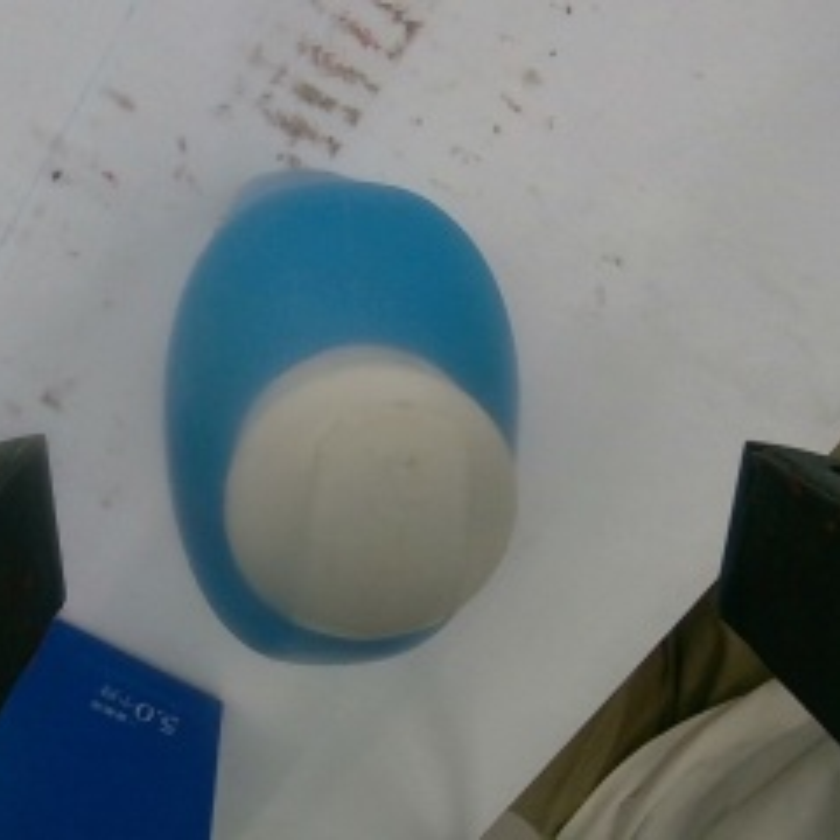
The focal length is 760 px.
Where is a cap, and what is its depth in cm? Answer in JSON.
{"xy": [369, 502], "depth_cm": 7.4}
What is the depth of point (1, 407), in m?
0.270
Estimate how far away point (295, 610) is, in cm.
8.4
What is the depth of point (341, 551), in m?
0.076
